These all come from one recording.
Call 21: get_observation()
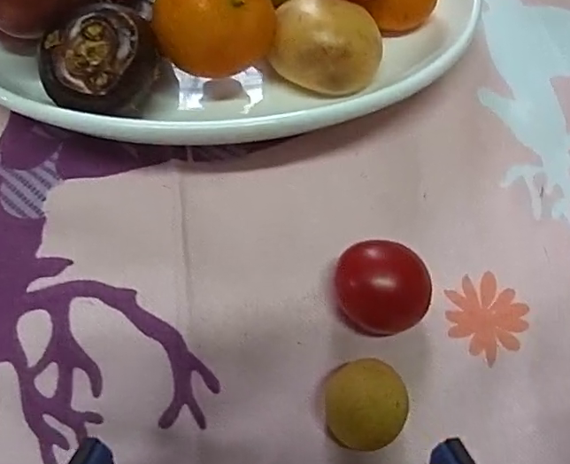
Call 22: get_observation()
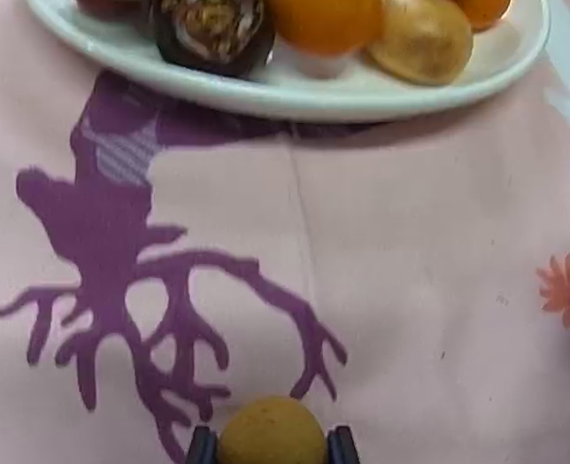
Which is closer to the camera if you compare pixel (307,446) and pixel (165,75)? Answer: pixel (307,446)
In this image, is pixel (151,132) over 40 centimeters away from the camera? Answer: no
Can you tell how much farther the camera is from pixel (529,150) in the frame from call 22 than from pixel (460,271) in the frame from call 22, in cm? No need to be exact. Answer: 3
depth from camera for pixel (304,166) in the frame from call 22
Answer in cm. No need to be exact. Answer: 20
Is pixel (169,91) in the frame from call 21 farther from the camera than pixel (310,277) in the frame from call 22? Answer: yes
